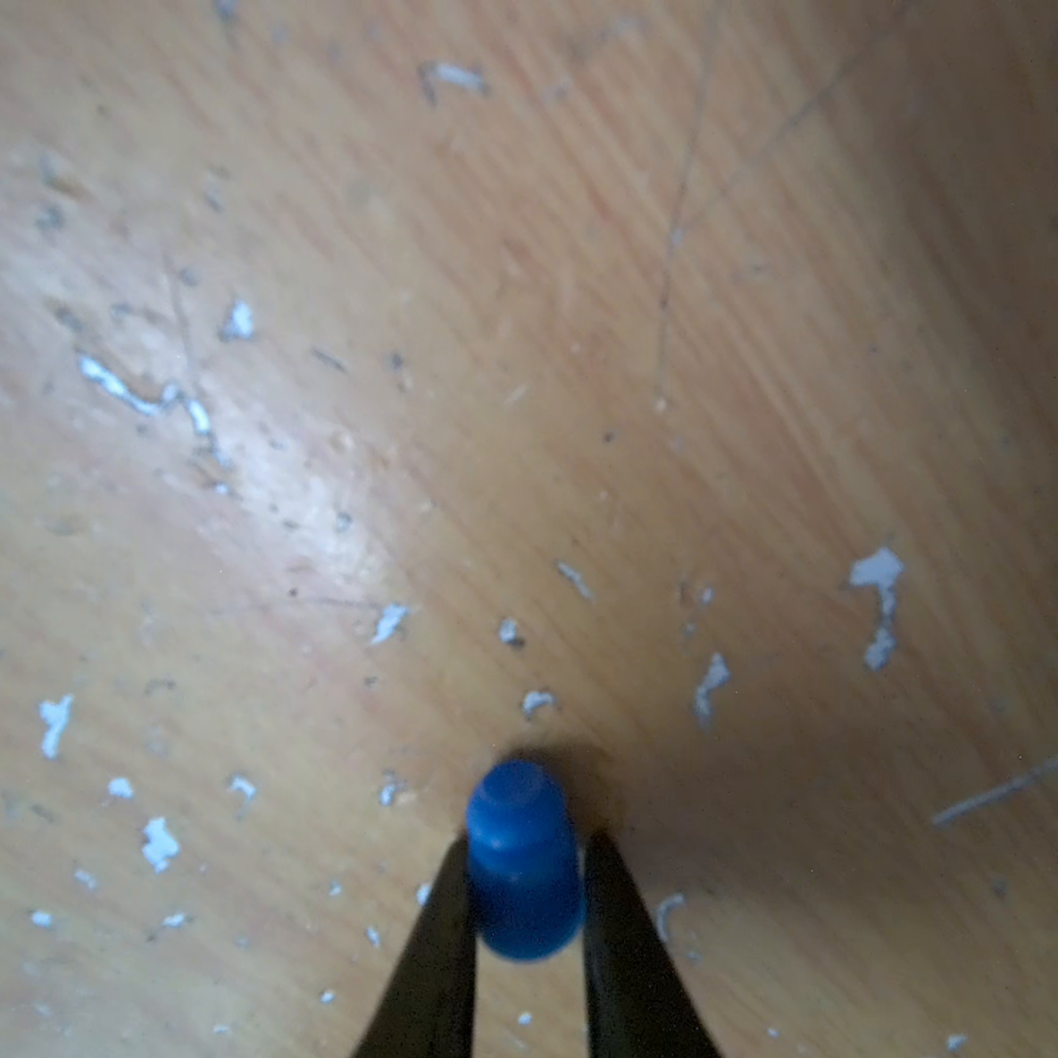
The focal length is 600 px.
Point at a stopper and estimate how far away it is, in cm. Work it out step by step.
Pixel: (525, 859)
Edges: (469, 868), (579, 852)
Size in the image = √((579 − 469)² + (868 − 852)²) = 111 px
Physical size ≈ 1.5 cm
Distance from the camera = focal length × physical size / size in the image = 600 × 1.5 / 111 = 8.1 cm
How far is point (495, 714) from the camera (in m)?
0.082
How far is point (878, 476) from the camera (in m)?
0.068
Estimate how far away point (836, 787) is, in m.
0.085
